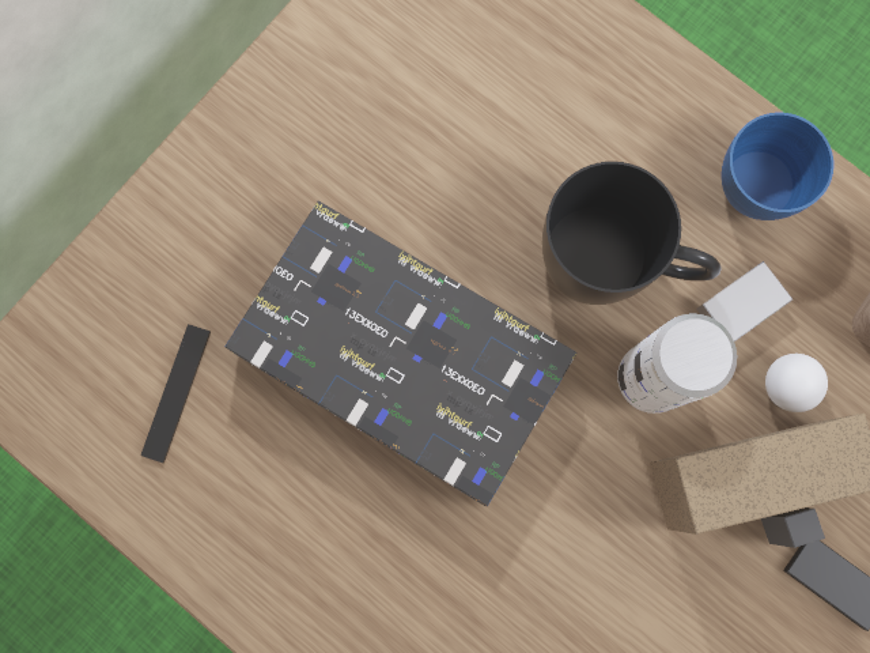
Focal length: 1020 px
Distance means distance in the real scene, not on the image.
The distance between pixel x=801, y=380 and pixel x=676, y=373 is 14.3 centimeters.
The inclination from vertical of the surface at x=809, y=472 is 90 deg.
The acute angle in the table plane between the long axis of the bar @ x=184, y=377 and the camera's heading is 19 deg.
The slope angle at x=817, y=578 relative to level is 0 deg.
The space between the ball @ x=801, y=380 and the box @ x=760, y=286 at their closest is 2.8 centimeters.
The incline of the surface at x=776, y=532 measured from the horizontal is 90 deg.
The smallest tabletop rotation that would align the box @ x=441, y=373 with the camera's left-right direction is 31 deg.
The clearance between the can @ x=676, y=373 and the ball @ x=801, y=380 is 5.3 centimeters.
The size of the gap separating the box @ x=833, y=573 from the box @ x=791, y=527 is 0.5 centimeters.
